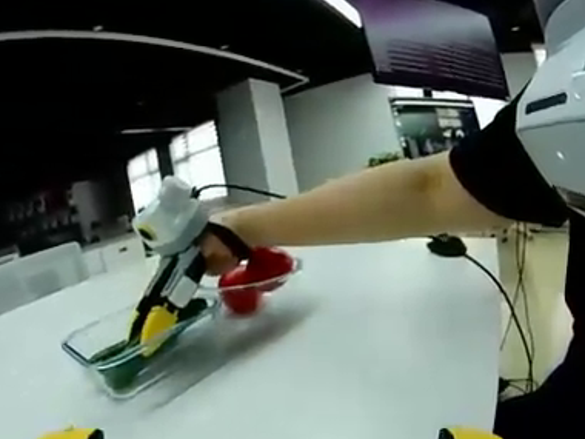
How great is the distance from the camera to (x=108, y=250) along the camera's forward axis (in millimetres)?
2349

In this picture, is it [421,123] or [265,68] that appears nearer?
[421,123]

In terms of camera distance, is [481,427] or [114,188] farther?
[114,188]

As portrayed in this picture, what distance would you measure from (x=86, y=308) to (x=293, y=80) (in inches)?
190.14

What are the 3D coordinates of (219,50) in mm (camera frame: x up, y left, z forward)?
(2000, 793, 3339)

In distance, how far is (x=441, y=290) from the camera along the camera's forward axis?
44.5 centimetres

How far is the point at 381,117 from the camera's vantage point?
4423 mm

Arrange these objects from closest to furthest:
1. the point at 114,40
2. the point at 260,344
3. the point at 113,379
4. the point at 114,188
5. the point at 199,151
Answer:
the point at 113,379 < the point at 260,344 < the point at 114,40 < the point at 114,188 < the point at 199,151

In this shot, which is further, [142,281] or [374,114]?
[374,114]

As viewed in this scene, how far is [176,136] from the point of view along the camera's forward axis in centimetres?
479.3

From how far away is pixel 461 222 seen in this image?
0.328m

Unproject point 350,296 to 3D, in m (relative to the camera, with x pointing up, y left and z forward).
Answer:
(-0.118, -0.091, 0.491)

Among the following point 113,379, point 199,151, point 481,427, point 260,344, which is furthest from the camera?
point 199,151

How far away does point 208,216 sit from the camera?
0.391 metres

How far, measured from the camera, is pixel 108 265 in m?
2.316

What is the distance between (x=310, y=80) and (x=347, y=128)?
102.6 centimetres

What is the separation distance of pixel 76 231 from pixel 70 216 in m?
0.211

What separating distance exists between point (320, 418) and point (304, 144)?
5.124 meters

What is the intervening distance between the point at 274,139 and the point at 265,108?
464 millimetres

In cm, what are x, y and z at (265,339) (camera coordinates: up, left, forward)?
(-15.0, 3.3, 38.7)

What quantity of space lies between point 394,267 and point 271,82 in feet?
15.062

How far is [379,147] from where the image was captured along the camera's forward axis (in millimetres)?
4518

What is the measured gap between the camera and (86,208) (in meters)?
3.480
